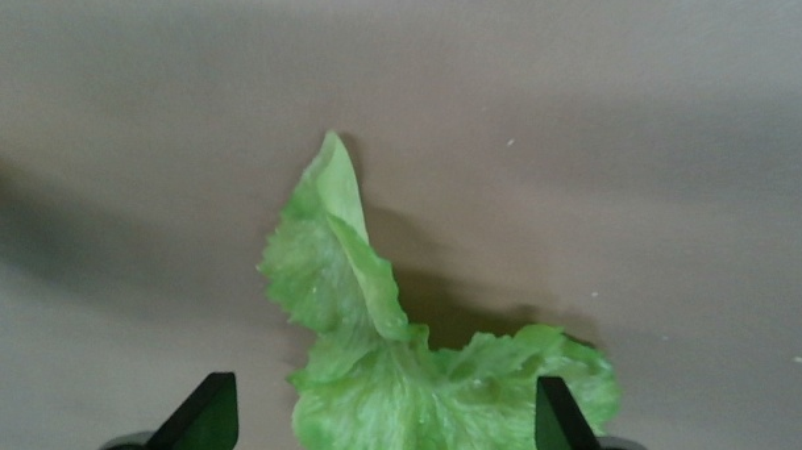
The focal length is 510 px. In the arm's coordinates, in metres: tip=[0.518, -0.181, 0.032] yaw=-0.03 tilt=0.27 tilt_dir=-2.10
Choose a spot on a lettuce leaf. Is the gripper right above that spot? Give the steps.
Lettuce leaf: at (397, 417)
Spot straight below the gripper: (399, 356)
Gap right in the picture ≈ -0.003 m
Gap up in the picture ≈ -0.035 m
Picture right, in the arm's axes = (cos(yaw), sin(yaw)) = (cos(-0.03), sin(-0.03)) = (1.000, -0.030)
Picture up, in the arm's axes = (-sin(yaw), cos(yaw)) = (0.030, 1.000)
Move = gap right × picture right + gap up × picture up = -0.003 × (1.000, -0.030) + (-0.035) × (0.030, 1.000) = (-0.004, -0.035) m
New position = tip + move = (0.518, -0.181) + (-0.004, -0.035) = (0.514, -0.216) m
Length of the move = √((-0.004)² + (-0.035)²) = 0.035 m
Lined up (within 0.02 m)? 0.035 ≥ 0.02, so no
